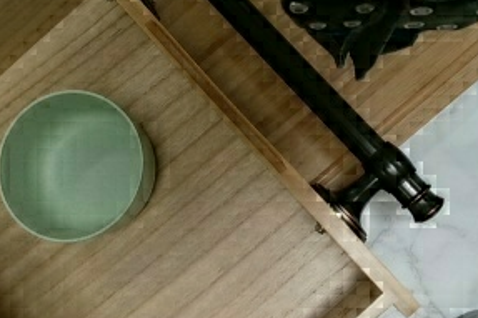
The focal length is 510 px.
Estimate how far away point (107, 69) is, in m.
0.442
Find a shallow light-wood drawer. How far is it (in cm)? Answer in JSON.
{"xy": [222, 295], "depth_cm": 41.4}
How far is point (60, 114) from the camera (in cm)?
41.6
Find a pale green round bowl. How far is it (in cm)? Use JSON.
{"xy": [75, 163], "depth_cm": 43.1}
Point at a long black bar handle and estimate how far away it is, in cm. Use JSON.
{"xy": [307, 87], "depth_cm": 36.6}
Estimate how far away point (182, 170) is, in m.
0.427
